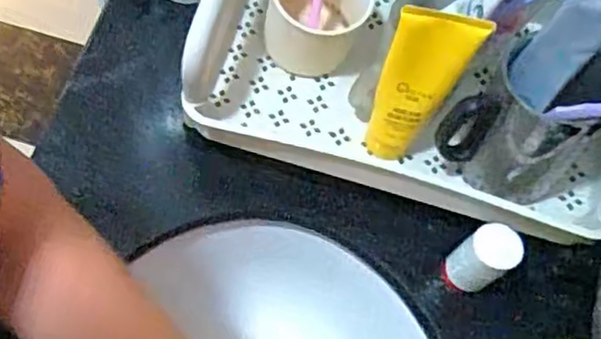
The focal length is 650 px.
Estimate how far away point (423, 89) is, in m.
0.473
